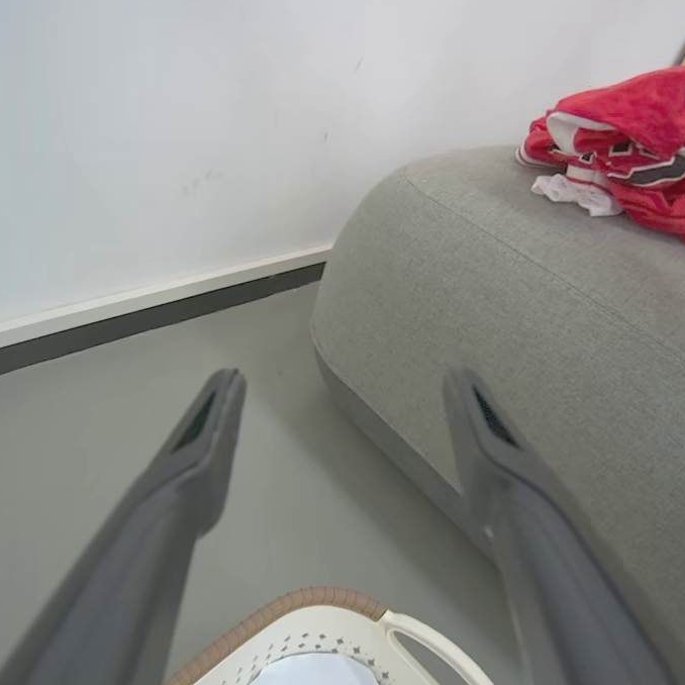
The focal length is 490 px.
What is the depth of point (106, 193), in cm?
53.7
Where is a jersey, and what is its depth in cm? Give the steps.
Pixel: (656, 149)
Edge pixels: (645, 73), (645, 226)
Apparent size = 226 - 73 = 153 px
True size ~ 11.8 cm
Distance from the camera = focal length * true size / apparent size = 490 * 11.8 / 153 = 37.8 cm
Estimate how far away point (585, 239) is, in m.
0.40
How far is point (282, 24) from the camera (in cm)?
54.7
